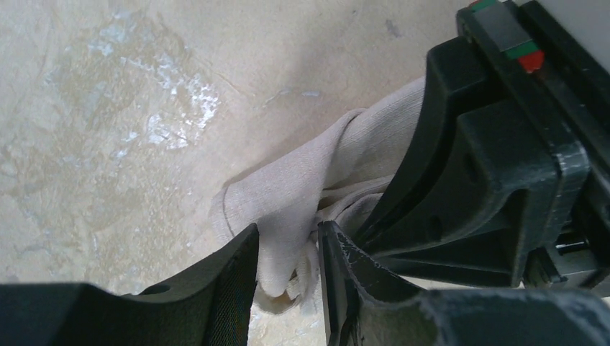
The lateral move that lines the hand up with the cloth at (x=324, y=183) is 0.016 meters to the right.
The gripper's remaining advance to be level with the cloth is 0.028 meters.
